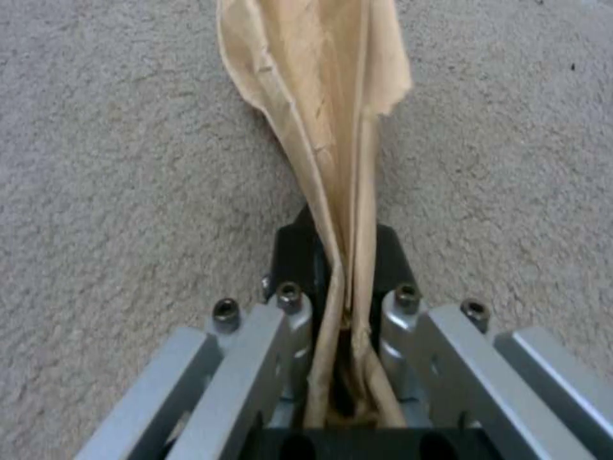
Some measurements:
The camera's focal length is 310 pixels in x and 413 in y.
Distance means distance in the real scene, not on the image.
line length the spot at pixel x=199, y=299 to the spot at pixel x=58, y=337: 1.9 inches.
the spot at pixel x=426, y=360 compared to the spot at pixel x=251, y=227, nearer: The spot at pixel x=426, y=360.
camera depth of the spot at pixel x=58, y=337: 4.3 inches.
